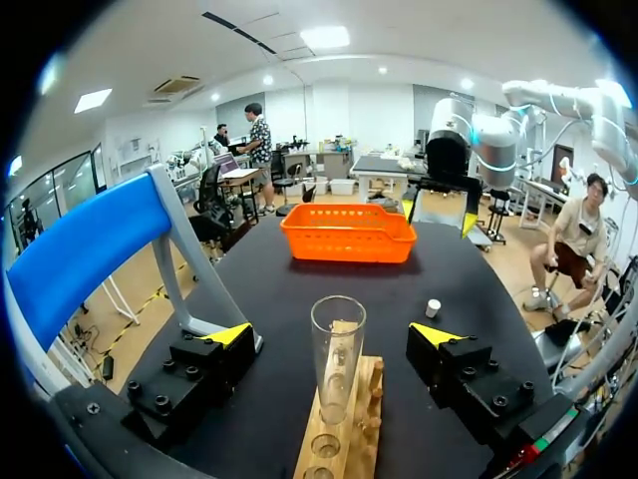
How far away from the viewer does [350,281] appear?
41.4 centimetres

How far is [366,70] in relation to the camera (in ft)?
9.88

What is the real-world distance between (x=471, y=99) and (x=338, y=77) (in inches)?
132.77

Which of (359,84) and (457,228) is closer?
(457,228)

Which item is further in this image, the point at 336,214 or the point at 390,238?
the point at 336,214

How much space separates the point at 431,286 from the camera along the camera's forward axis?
385mm

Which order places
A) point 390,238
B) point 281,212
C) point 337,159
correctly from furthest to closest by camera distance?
point 337,159 → point 281,212 → point 390,238

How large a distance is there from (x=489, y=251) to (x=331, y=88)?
4507 mm

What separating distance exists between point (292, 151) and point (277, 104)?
1750mm

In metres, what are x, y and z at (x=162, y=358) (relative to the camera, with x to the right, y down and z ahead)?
(-0.277, 0.182, 0.235)

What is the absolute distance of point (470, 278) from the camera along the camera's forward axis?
392 mm

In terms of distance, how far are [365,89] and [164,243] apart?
5.33m

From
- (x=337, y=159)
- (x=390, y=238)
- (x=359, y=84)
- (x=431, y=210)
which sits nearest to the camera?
(x=390, y=238)

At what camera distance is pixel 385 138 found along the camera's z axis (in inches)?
174.17

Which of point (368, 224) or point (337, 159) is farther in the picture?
point (337, 159)

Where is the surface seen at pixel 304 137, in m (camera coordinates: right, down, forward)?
(-0.611, -2.813, 4.762)

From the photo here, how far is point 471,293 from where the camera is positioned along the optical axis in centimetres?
35.4

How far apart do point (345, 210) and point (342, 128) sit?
180.08 inches

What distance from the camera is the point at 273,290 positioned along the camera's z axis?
39.7 centimetres

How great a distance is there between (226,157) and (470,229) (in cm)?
232.5

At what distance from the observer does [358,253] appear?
0.46 m

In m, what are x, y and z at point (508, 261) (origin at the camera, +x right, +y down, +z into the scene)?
(1.916, 0.134, 1.649)

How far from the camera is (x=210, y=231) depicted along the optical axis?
54.68 inches
